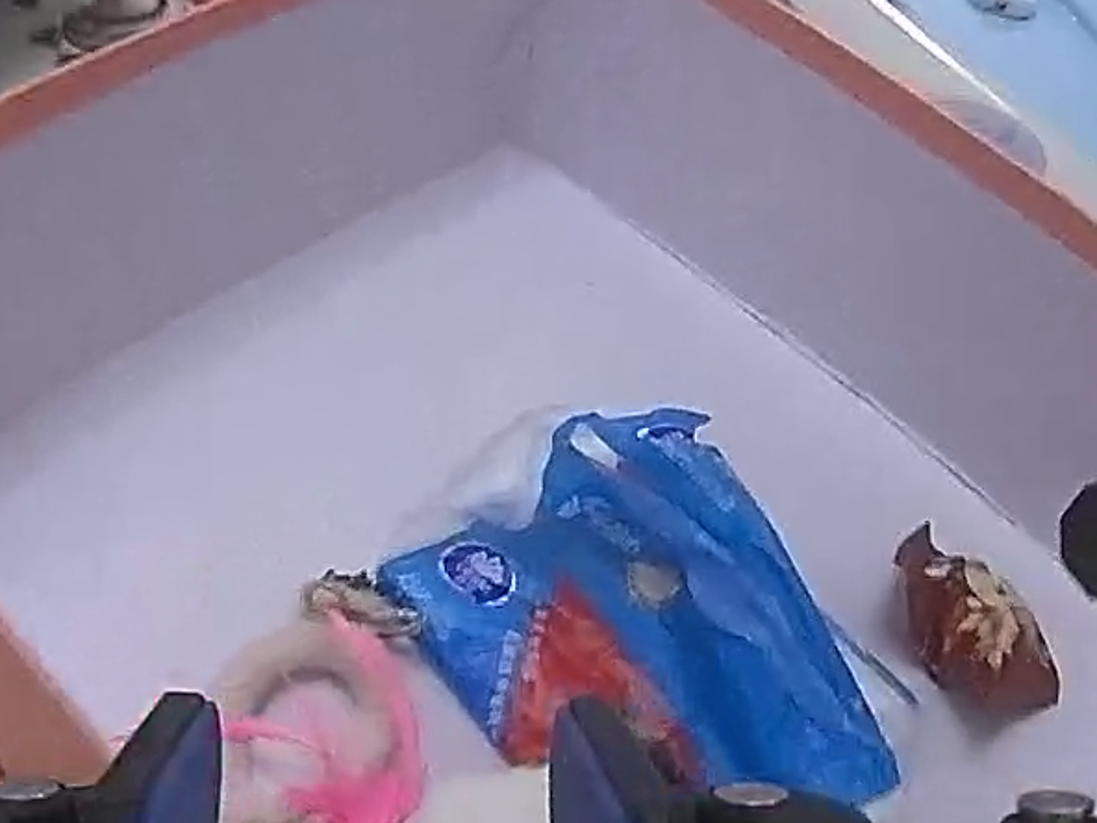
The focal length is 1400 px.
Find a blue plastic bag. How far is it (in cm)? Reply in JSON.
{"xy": [653, 592], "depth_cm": 37.4}
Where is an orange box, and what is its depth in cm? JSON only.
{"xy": [180, 325], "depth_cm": 46.2}
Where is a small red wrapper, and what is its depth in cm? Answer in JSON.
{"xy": [971, 627], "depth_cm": 38.8}
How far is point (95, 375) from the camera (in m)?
0.446
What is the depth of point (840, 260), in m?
0.449
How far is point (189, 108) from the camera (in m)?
0.408
